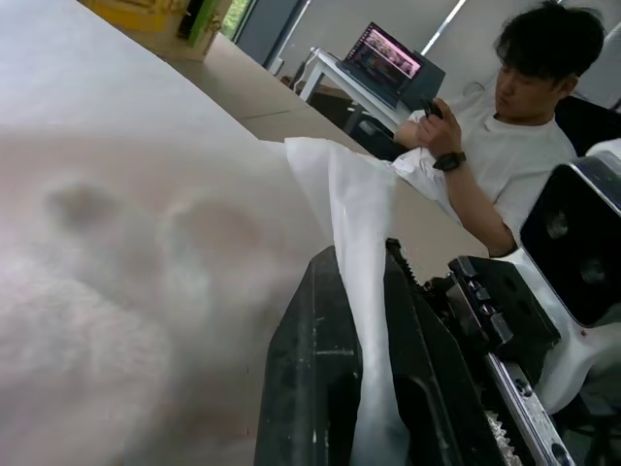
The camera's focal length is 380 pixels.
Please compare pixel 422,128 and pixel 604,156 and say which is nearer to the camera.
It's pixel 604,156.
Give me the depth of the spot near 506,145. Answer in meters.
I'd estimate 0.918 m.
Length of the straight line joining pixel 563,170 and the spot near 506,145, in meters?
I'd say 0.919 m.
What's the z-distance of the laptop near 383,57 from the camera, in meters?
That's 1.395 m.
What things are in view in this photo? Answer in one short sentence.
A black gripper, a thin white material, a seated man wearing a watch, and an open laptop on a white table are in view.
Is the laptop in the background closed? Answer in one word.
No
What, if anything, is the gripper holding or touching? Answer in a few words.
A thin, white, sheet-like material
